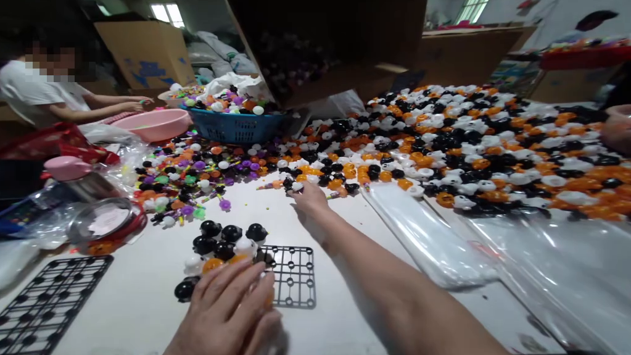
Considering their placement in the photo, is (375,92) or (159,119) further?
(375,92)

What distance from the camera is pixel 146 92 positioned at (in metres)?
1.47

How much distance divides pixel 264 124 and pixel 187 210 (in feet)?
1.33

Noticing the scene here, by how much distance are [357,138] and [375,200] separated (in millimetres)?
344

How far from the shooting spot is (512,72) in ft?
6.67

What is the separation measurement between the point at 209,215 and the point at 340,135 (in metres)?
0.58

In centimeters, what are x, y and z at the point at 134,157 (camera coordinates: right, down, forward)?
(-67.4, -10.0, 62.0)

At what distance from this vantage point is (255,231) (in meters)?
0.35

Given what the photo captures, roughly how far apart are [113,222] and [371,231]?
25.62 inches

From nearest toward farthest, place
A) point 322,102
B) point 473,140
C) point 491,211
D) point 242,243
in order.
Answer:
point 242,243 → point 491,211 → point 473,140 → point 322,102

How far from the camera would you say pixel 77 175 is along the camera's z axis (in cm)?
37.5

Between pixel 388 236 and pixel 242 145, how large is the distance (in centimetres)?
56.0

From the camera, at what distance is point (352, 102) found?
88.0 centimetres

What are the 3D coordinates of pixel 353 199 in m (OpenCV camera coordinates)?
(0.102, 0.082, 0.598)

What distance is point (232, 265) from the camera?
24.0cm

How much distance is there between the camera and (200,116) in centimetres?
56.0

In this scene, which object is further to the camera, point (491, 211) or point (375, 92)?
point (375, 92)

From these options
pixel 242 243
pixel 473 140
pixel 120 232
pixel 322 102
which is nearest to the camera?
pixel 242 243

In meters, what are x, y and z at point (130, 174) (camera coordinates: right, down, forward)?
(-0.633, -0.014, 0.571)

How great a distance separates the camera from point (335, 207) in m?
0.58

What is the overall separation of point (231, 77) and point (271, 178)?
107.0cm

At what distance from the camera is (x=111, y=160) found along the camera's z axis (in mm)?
537

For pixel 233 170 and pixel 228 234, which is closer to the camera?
pixel 228 234
